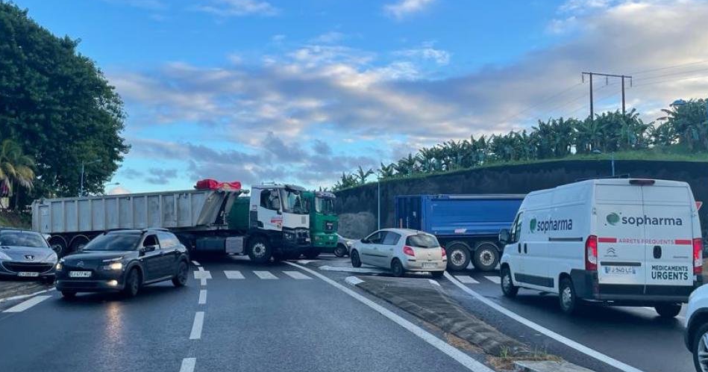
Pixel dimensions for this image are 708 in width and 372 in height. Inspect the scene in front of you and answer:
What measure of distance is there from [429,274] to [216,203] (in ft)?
33.2

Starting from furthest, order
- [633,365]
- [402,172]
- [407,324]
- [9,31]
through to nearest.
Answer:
[402,172]
[9,31]
[407,324]
[633,365]

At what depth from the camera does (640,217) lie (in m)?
11.7

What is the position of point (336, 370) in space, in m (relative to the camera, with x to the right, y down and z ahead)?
(-0.19, 2.07, 7.32)

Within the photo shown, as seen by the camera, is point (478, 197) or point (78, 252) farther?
point (478, 197)

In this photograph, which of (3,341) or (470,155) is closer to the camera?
(3,341)

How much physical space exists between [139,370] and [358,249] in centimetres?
1735

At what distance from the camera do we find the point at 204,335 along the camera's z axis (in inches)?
375

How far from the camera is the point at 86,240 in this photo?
29407mm

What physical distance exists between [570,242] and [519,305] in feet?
7.76

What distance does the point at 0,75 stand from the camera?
153 feet

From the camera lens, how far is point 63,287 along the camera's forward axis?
13.8 metres

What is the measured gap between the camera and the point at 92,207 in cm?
2897

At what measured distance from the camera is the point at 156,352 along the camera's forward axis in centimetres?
820

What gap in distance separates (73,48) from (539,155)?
44.0m

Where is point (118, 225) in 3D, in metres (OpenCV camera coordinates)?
(-10.50, 1.75, 28.58)

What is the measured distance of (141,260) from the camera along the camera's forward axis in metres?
14.7

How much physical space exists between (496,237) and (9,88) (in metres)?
38.1

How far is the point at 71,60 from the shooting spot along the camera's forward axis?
165 ft

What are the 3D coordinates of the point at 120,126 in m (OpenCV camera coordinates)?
(-21.66, -5.50, 59.67)

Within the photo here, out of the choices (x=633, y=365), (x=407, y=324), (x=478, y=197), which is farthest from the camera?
(x=478, y=197)

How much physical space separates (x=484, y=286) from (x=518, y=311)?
18.4 ft

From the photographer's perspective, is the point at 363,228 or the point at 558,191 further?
the point at 363,228
